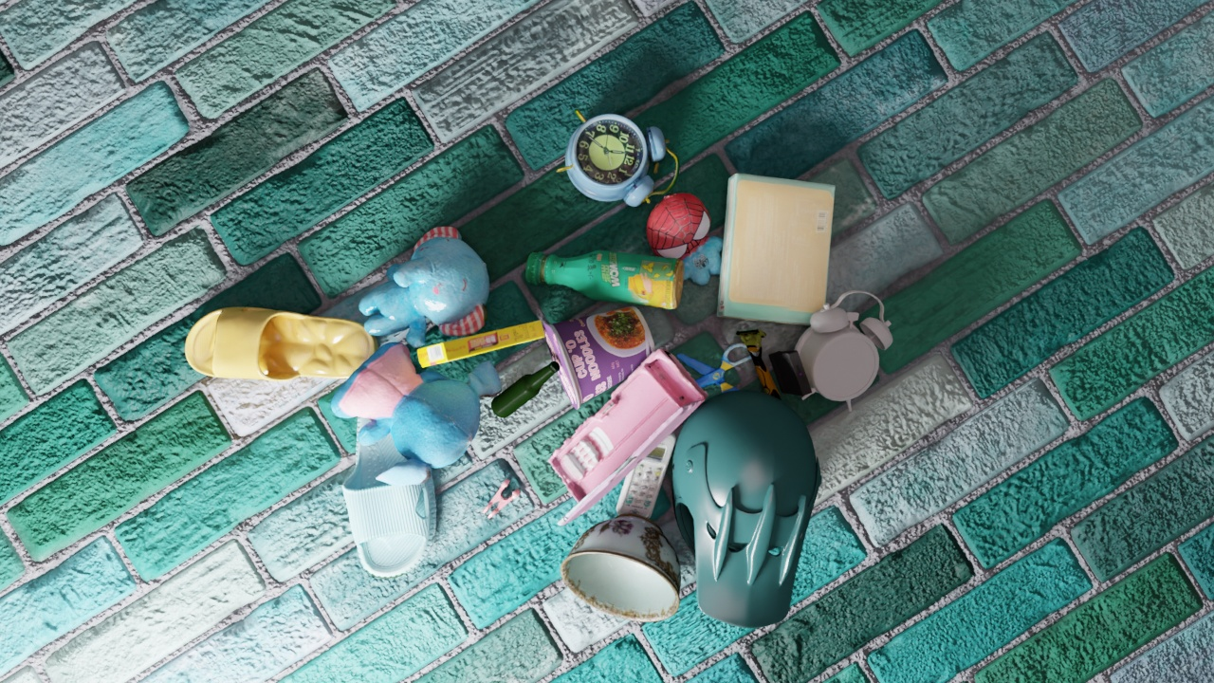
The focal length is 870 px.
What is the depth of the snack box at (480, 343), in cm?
113.5
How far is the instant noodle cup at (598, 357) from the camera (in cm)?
115.2
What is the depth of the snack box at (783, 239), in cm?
117.9
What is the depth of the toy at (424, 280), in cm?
115.5
